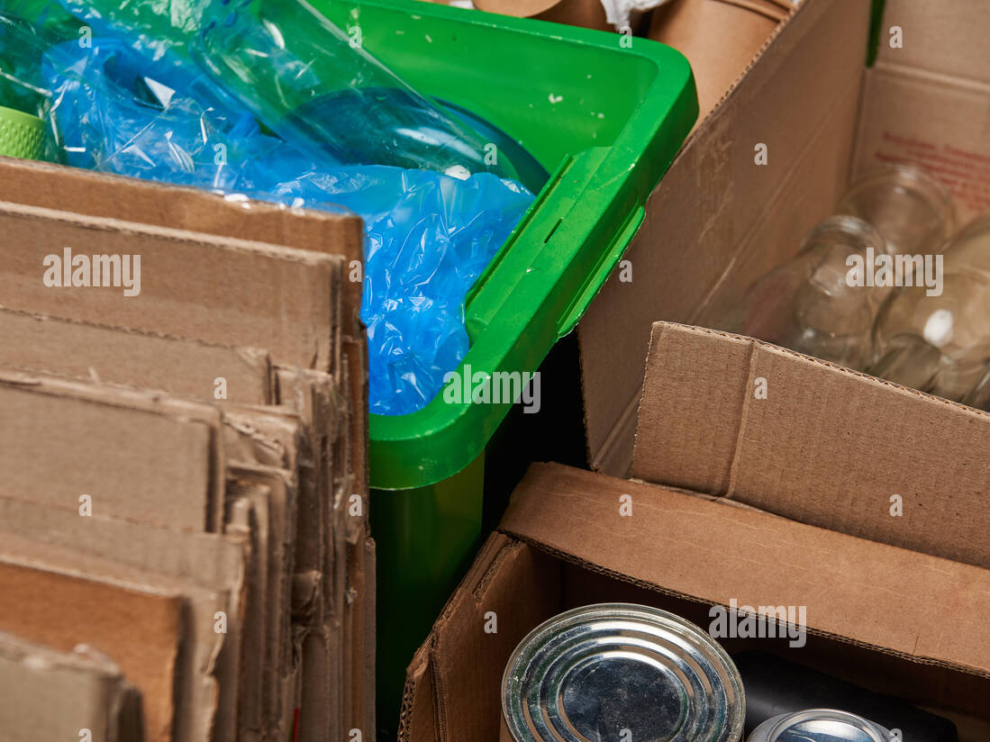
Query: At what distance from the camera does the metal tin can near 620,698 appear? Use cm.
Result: 69.6 cm
